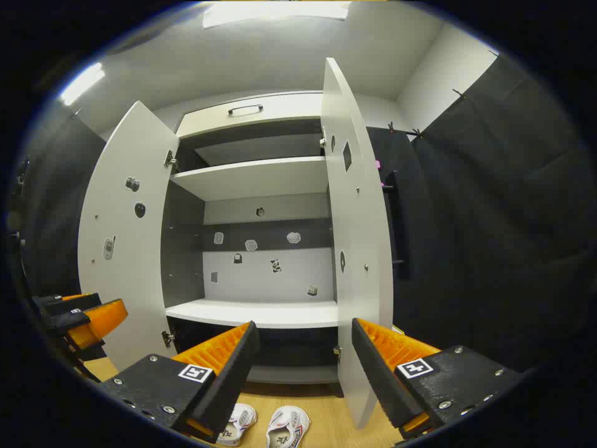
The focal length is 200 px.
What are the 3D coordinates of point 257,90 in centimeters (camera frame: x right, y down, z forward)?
(-47.1, -171.5, 174.0)

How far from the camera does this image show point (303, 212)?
2.435 ft

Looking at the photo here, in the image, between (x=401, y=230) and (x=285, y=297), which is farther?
(x=401, y=230)

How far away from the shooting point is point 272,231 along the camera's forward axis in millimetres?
733

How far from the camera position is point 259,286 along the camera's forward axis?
2.255 feet

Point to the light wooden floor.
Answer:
[331, 410]

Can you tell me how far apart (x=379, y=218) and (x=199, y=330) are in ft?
2.50

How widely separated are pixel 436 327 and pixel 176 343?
1.12 meters

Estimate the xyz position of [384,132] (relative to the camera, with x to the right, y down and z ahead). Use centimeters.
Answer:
(55.1, -67.4, 107.1)

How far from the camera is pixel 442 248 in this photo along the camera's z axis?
31.74 inches

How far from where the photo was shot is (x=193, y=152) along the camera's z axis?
63.3 centimetres

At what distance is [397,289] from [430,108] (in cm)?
177.6

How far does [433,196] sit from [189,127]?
3.897 ft

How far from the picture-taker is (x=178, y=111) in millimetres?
1699

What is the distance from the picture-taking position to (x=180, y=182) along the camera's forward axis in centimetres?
56.1

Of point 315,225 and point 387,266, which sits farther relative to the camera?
point 315,225

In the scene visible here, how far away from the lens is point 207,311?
1.610ft
